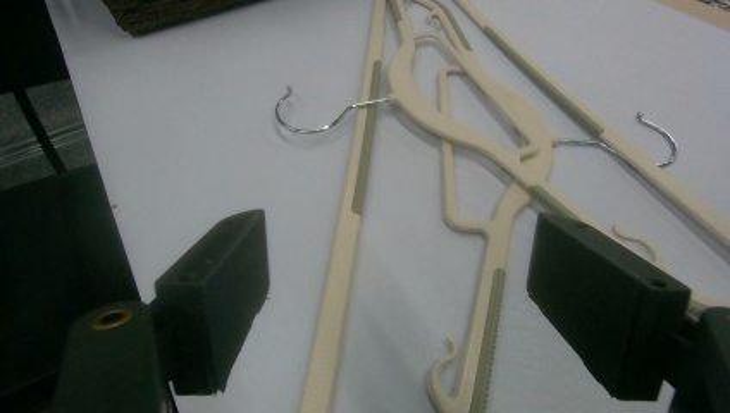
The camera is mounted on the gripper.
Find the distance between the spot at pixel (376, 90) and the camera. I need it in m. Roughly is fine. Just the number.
0.28

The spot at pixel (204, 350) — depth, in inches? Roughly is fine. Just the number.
3

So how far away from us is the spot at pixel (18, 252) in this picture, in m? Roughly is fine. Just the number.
0.28

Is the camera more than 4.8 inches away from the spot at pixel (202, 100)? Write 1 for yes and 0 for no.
1

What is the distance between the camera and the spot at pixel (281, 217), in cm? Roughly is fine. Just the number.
21

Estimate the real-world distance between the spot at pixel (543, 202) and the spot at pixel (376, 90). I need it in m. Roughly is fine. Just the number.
0.14

